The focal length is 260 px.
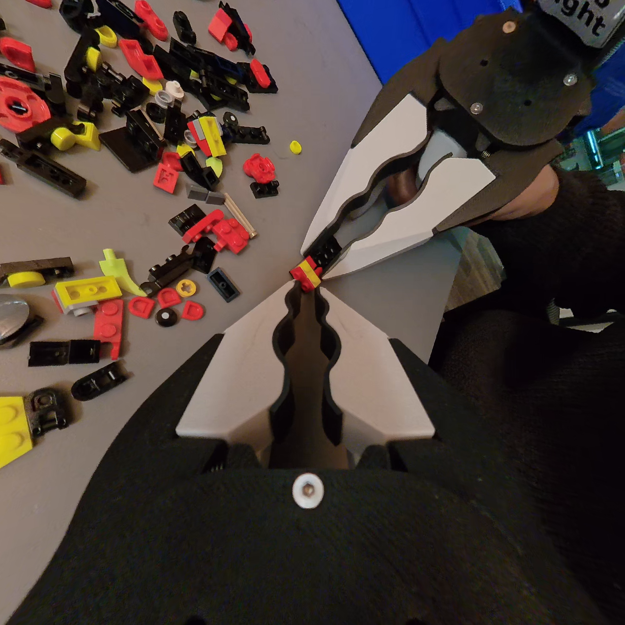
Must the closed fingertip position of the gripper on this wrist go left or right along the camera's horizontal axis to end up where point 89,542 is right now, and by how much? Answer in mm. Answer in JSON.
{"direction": "left", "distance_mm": 40}

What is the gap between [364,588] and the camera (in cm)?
3.9

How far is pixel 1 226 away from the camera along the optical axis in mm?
86

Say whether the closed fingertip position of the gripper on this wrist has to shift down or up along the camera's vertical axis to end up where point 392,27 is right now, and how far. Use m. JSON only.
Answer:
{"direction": "up", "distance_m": 0.247}

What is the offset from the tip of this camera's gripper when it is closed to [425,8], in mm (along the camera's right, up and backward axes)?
(95, 242, -69)

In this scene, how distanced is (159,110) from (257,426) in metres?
0.15

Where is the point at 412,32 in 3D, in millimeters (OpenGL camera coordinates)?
(90, 252, -236)

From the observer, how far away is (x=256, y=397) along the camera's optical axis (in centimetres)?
7.3

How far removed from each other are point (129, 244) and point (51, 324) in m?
0.04

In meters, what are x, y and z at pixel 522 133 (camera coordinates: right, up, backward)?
(0.103, 0.087, -0.128)

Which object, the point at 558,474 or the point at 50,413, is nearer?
the point at 50,413

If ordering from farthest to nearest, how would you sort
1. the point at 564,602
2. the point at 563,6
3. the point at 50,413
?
the point at 563,6
the point at 50,413
the point at 564,602

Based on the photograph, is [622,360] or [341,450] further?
[622,360]

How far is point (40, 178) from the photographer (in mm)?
90

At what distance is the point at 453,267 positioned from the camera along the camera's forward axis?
0.30m

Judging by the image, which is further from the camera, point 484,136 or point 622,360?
point 622,360

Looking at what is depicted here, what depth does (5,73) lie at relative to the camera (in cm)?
9.0

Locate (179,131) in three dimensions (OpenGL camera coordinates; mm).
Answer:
(-63, 85, -123)

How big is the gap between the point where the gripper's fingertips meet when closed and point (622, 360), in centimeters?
21.6

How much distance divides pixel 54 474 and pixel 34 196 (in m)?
0.09

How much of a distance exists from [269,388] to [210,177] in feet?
0.36

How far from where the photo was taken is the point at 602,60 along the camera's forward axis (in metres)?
0.12

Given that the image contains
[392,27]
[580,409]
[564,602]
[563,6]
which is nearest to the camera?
[564,602]

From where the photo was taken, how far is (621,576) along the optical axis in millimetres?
114

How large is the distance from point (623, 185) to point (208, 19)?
5.16 meters

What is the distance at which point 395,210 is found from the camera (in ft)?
0.46

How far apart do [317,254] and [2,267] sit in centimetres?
13.1
